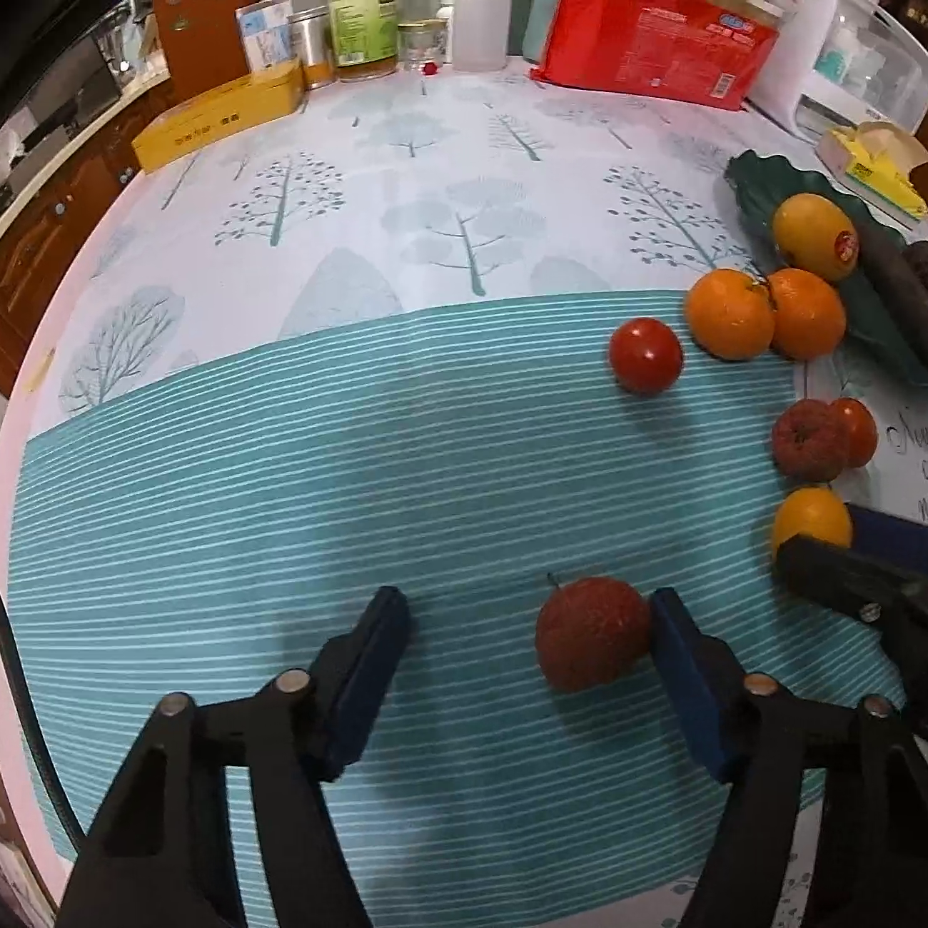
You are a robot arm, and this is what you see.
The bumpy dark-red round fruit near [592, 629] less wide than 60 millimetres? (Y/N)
Y
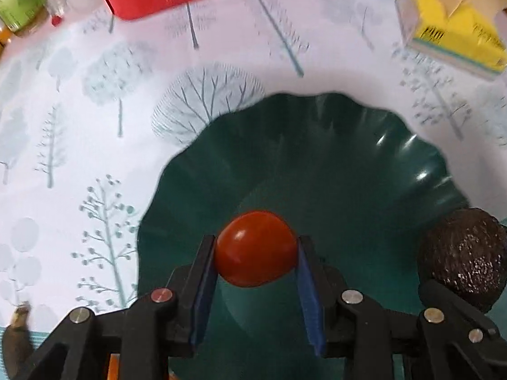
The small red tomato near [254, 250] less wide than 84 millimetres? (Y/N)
Y
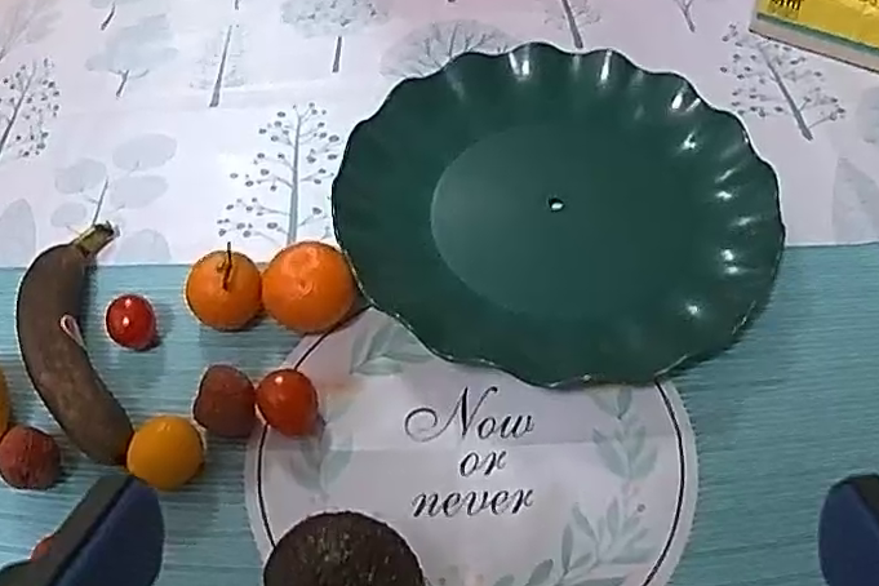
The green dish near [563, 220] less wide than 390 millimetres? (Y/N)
Y
